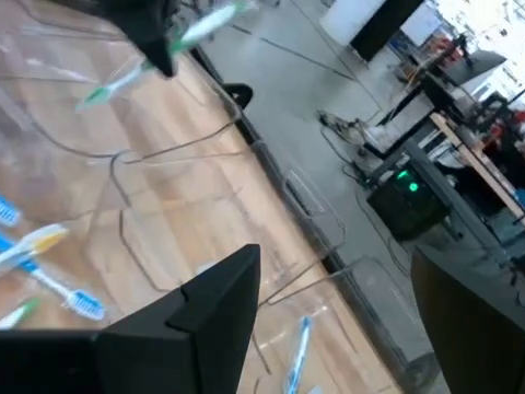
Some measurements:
1. If the blue-and-white toothbrush at (82, 302) were spun around to face directly toward the green-handled toothbrush at (183, 45), which side of the picture would it be facing, right or left?
right
2. To tow the green-handled toothbrush at (183, 45) over to the blue-and-white toothbrush at (82, 302), which way should the robot drag it, left or right?
left
